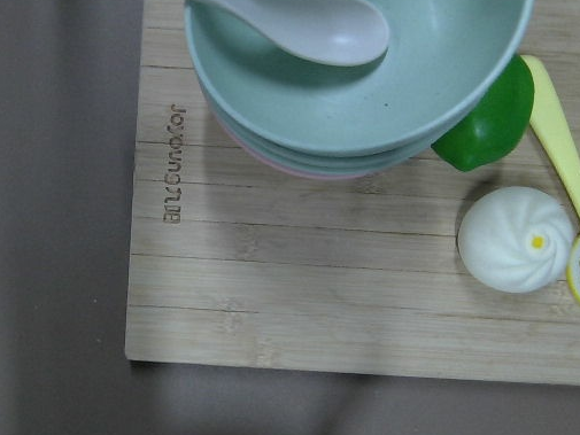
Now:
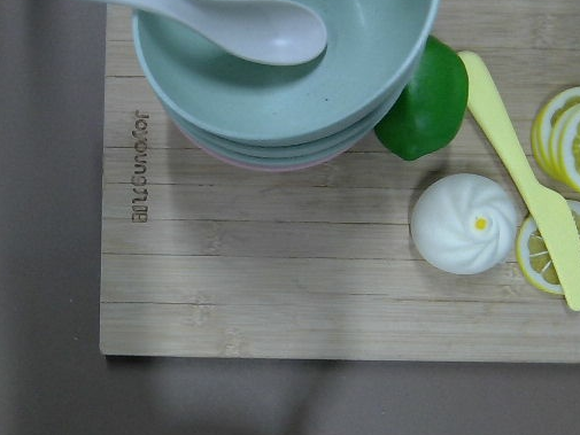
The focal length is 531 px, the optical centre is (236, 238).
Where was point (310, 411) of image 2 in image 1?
[341, 426]
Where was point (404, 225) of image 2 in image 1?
[451, 237]
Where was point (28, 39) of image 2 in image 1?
[58, 22]
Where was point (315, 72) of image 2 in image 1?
[374, 75]
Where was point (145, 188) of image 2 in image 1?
[178, 187]
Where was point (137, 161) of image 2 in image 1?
[171, 158]
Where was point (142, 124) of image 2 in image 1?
[178, 119]
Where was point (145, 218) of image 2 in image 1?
[177, 219]
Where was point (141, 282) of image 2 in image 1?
[171, 286]
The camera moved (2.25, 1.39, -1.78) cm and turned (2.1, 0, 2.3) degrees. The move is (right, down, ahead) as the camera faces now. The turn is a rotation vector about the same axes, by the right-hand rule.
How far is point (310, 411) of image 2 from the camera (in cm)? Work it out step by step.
In image 1: (341, 426)
Lens distortion: small
Without the rotation = (341, 426) rotated by (-2.1, 0, -2.3) degrees = (350, 444)
Parallax in x = 350 - 310 = 40 px
Pixels from centre = 350 - 236 = 114 px
Depth = (focal length * move right - pixels from centre * move ahead) / parallax = (531 * 2.25 - 114 * (-1.78)) / 40 = (1194.75 - (-202.92)) / 40 = 1397.67 / 40 = 34.9 cm
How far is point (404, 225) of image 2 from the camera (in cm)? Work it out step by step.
In image 1: (451, 237)
Lens distortion: small
Without the rotation = (451, 237) rotated by (-2.1, 0, -2.3) degrees = (451, 248)
Parallax in x = 451 - 404 = 47 px
Pixels from centre = 451 - 236 = 215 px
Depth = (focal length * move right - pixels from centre * move ahead) / parallax = (531 * 2.25 - 215 * (-1.78)) / 47 = (1194.75 - (-382.7)) / 47 = 1577.45 / 47 = 33.6 cm
